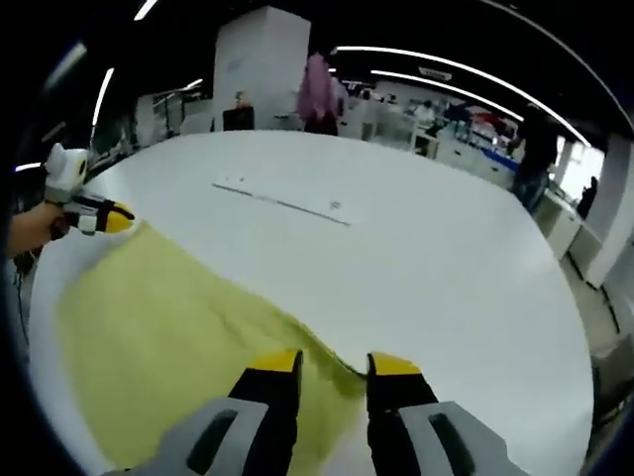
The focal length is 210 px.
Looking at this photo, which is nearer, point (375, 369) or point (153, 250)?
point (375, 369)

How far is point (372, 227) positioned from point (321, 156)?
0.343 m

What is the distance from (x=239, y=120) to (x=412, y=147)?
80.77 inches

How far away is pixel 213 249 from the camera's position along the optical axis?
0.214 meters

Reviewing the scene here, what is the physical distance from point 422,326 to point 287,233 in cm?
17.6

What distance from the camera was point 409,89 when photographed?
3485mm

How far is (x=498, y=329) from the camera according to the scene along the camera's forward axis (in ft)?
0.494

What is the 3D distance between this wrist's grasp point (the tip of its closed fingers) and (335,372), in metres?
0.022

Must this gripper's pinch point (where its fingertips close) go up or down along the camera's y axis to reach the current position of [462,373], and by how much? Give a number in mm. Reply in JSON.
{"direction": "down", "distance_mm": 38}

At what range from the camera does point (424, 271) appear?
20.9 cm

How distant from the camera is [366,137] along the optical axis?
1.891 metres

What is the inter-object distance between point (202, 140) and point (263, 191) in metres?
0.891

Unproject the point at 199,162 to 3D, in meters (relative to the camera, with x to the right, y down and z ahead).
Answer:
(-0.380, -0.273, 0.486)

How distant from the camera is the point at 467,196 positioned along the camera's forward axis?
403 mm

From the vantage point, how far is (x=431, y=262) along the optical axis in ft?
0.726

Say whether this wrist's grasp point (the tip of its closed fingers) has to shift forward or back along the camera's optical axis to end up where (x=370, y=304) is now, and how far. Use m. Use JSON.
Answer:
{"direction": "forward", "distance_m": 0.047}

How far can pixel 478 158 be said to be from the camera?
4.776 ft

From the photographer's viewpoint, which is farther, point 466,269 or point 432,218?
point 432,218

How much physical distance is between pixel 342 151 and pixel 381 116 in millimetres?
1620

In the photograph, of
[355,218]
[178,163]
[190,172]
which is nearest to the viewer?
[355,218]

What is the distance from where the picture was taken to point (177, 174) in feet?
1.382

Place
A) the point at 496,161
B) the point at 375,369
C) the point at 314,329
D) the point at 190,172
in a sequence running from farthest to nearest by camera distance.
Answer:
the point at 496,161 → the point at 190,172 → the point at 314,329 → the point at 375,369

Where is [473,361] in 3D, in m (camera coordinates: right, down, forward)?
(0.121, 0.089, 0.130)

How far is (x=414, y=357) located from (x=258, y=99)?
9.784 feet

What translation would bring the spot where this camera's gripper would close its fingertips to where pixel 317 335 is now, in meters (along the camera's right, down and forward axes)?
(-0.020, 0.005, 0.023)

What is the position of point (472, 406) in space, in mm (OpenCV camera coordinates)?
(108, 114, 100)

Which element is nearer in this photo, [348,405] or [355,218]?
[348,405]
